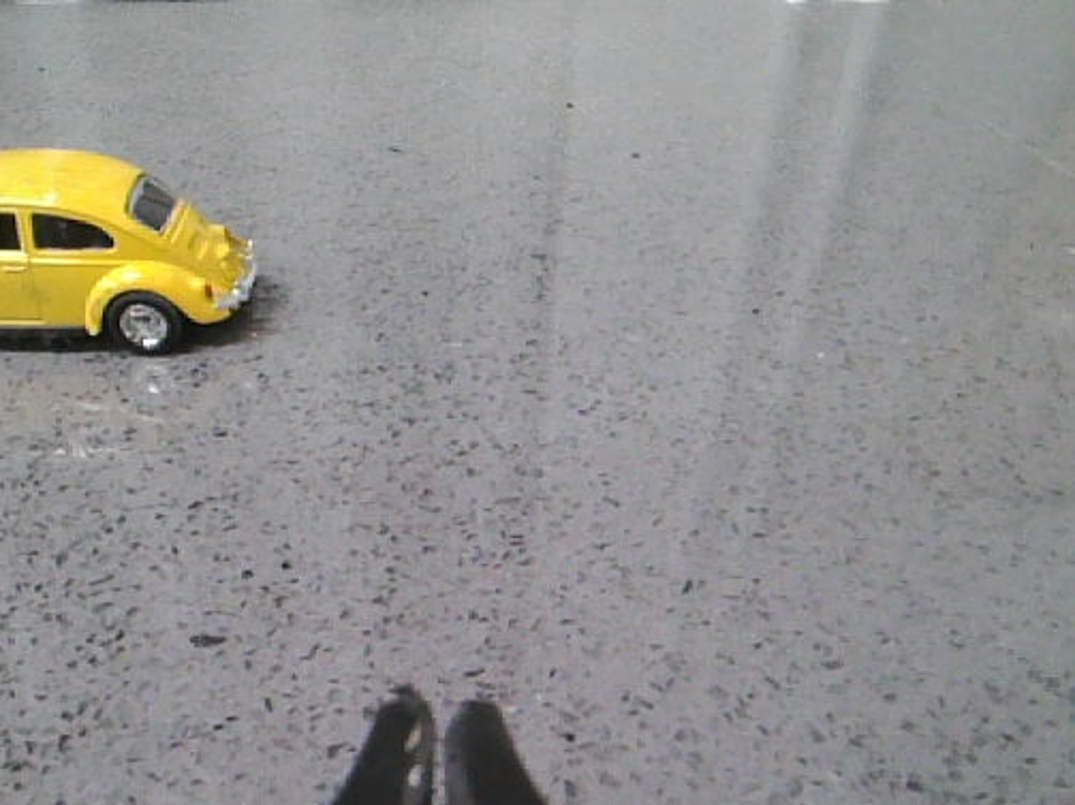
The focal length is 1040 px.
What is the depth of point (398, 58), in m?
0.492
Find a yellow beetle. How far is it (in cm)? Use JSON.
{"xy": [50, 240], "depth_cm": 25.7}
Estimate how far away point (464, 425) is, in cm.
24.6
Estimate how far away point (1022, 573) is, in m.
0.206
